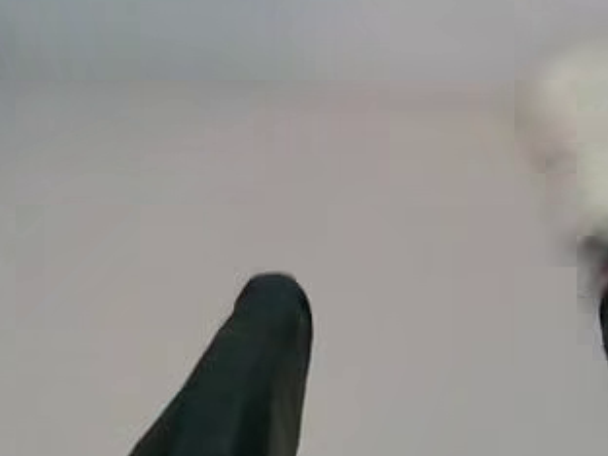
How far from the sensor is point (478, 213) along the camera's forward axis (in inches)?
33.35

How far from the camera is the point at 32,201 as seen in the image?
0.936m

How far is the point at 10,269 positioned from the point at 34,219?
0.081m

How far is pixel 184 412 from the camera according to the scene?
0.255 ft

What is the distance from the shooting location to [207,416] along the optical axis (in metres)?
0.076

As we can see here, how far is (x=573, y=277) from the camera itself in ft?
2.480

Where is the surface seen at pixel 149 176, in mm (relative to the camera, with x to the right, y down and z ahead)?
(-177, -61, 953)

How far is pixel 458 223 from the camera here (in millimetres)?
836

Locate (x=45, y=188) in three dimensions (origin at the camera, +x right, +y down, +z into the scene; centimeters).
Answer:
(-29.3, -4.7, 95.6)

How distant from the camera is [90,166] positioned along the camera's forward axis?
0.984 m

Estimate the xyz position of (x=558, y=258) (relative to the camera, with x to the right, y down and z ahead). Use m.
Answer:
(0.252, 0.030, 0.780)

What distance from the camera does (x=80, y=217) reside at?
2.956ft

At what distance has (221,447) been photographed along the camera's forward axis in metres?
0.072
